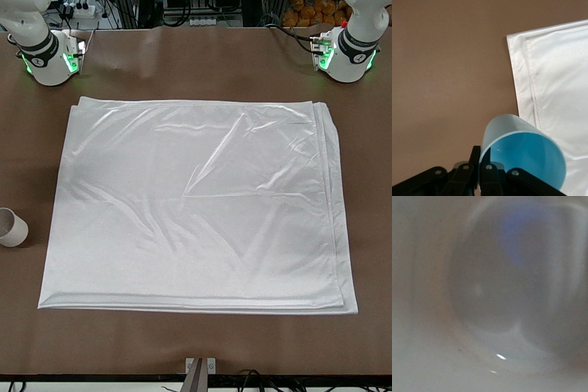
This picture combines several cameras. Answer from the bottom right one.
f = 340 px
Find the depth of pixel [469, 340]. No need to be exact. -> 16 centimetres
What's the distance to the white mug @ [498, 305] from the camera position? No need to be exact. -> 16 centimetres
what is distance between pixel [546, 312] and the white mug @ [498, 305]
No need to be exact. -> 2 centimetres
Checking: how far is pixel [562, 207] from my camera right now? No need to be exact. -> 15 centimetres
